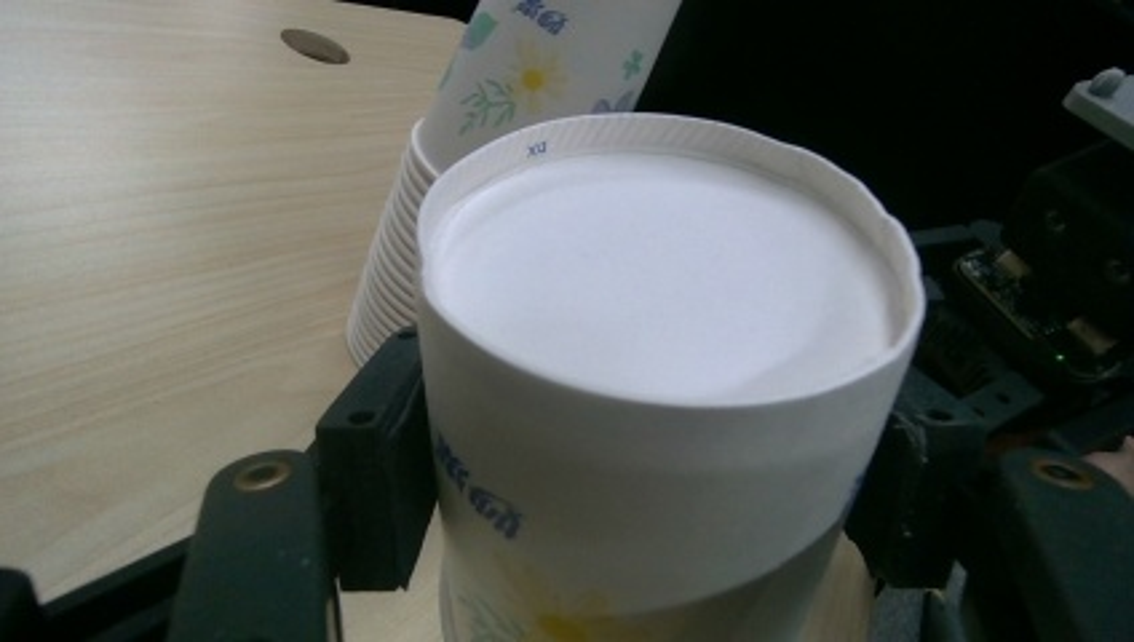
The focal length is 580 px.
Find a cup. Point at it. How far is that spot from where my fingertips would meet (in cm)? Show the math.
Where the fingertips would meet: pixel (616, 359), depth ≈ 11.4 cm
Cup: pixel (672, 300), depth ≈ 6.7 cm
Ahead = object depth - fingertip depth = 6.7 - 11.4 = -4.7 cm
Right of the fingertips ≈ 0.3 cm
Down from the fingertips ≈ -1.0 cm
Distance = √(ahead² + right² + down²) = √((-4.7)² + 0.3² + (-1.0)²) = 4.8 cm
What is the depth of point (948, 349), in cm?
18.0
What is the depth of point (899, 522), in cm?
7.3
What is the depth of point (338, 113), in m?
0.385
